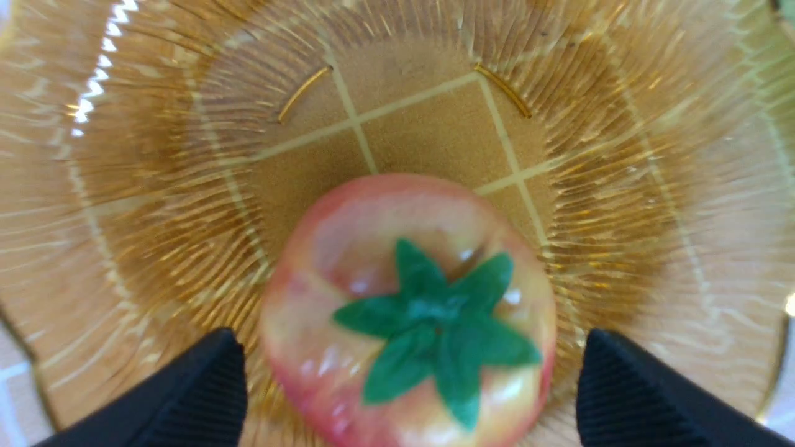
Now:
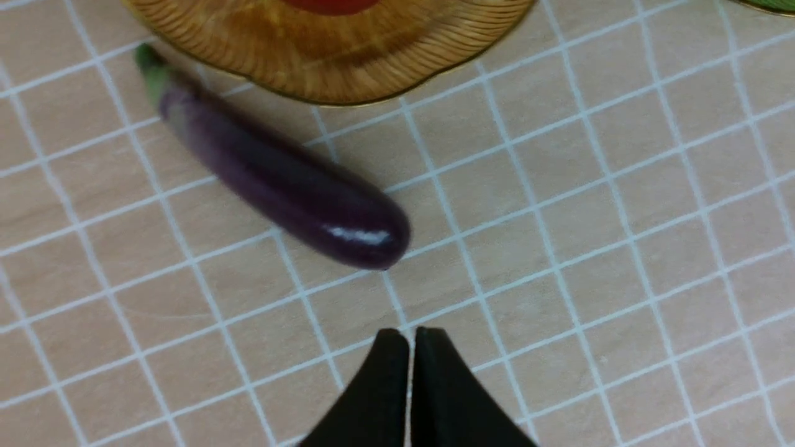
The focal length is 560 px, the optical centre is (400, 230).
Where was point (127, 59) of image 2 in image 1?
out of view
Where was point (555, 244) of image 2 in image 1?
out of view
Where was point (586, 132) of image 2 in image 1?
out of view
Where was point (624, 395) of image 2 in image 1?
out of view
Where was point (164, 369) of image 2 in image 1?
out of view
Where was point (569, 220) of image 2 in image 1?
out of view
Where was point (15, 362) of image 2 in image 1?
out of view
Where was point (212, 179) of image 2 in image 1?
out of view
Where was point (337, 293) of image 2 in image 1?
out of view
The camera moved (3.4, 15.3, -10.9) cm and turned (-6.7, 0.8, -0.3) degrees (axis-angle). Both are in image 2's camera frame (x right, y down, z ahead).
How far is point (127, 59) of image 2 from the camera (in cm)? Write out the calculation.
Same point in image 1: out of view, so can't triangulate
Estimated depth ≈ 29.7 cm
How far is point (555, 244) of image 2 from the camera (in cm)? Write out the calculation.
Same point in image 1: out of view, so can't triangulate
Estimated depth ≈ 32.9 cm
